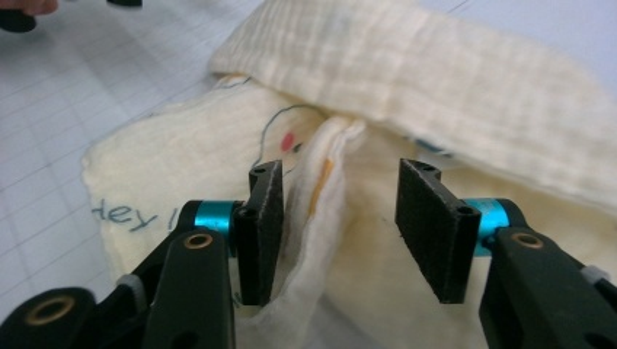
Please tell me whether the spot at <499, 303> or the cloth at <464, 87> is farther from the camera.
The cloth at <464, 87> is the farther one.
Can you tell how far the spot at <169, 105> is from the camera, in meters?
0.18 m from the camera.
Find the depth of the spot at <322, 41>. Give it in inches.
It's 6 in away.
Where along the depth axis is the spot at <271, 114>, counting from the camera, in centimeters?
Looks like 15 cm.
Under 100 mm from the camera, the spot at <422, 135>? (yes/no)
no
